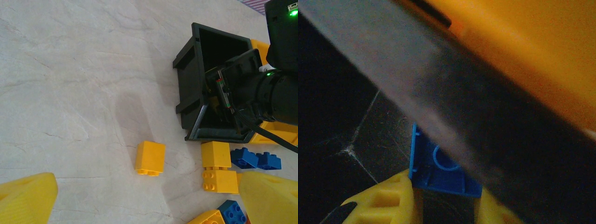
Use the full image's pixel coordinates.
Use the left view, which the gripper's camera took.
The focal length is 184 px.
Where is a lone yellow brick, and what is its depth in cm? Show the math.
Position in the image: (150, 157)
Endpoints: (148, 174), (152, 141)
Span in the image = √((152 - 148)² + (174 - 141)²) = 33 px
Actual span ≈ 4.7 cm
Depth = focal length · actual span / span in the image = 184 · 4.7 / 33 = 26.2 cm
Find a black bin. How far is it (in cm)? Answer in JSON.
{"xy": [189, 88], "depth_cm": 29.4}
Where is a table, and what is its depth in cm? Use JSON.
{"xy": [70, 70], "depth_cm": 27.8}
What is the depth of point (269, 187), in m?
0.072
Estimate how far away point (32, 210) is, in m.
0.075
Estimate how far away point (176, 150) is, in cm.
29.4
